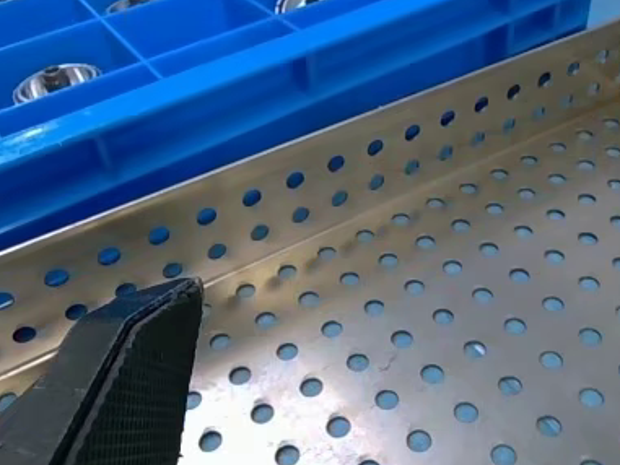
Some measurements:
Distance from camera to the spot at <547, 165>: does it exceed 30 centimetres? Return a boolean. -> false
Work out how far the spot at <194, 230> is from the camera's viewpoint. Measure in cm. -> 20.4 centimetres
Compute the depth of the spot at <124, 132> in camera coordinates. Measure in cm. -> 19.5 centimetres
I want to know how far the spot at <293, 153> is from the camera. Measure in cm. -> 20.6 centimetres
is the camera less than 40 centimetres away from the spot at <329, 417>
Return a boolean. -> true
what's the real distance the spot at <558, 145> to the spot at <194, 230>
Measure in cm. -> 15.0 centimetres
